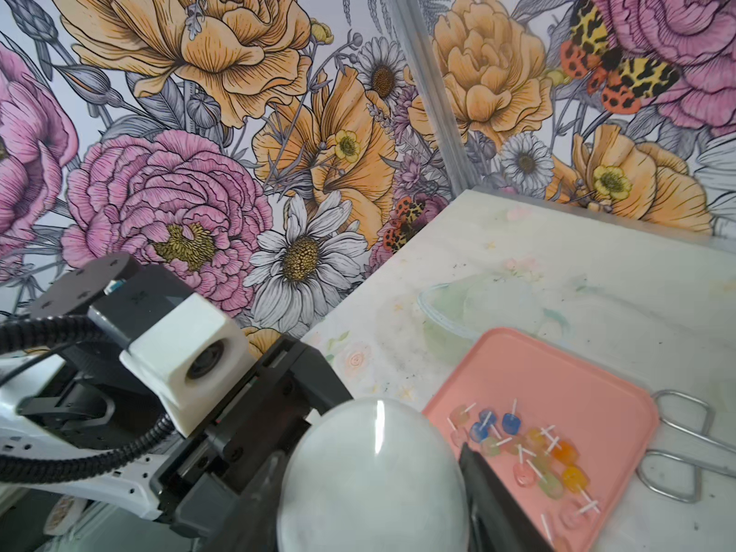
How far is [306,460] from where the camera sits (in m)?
0.087

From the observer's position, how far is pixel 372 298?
70.1cm

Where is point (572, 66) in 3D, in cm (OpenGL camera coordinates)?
(30.4, 29.0, -46.1)

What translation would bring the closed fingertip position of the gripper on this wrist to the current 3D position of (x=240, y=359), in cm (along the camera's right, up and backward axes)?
(-6.6, 1.5, -6.1)

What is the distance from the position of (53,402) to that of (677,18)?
67.8cm

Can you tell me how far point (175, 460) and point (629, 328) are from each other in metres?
0.500

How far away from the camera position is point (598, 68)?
43.3 cm

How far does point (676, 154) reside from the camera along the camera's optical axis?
16.40 inches

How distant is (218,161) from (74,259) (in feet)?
0.933

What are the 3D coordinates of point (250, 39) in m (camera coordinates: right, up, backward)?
(-0.196, 0.372, -0.544)

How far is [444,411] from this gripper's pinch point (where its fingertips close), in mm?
384

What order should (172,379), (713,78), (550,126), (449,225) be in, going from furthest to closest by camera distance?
(449,225), (550,126), (713,78), (172,379)

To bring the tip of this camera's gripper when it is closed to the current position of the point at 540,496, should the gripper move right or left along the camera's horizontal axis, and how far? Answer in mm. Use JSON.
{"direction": "right", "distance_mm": 184}

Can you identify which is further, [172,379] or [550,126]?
[550,126]

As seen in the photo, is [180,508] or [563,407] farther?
[563,407]

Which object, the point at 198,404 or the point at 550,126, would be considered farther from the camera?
the point at 550,126

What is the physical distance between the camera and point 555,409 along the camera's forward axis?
0.368 meters

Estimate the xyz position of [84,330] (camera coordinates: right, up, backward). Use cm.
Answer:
(-10.6, -1.9, -11.9)

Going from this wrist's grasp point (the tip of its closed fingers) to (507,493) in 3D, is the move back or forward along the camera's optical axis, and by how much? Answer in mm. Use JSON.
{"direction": "back", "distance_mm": 24}

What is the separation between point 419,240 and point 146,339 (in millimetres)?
681

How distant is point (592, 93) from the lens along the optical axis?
1.509 feet

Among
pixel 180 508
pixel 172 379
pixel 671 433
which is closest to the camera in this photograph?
pixel 172 379

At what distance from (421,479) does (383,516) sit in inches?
0.52

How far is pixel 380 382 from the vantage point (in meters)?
0.533

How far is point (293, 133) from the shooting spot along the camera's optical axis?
2.034 ft

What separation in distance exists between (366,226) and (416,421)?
681mm

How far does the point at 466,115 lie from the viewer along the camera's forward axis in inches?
27.56
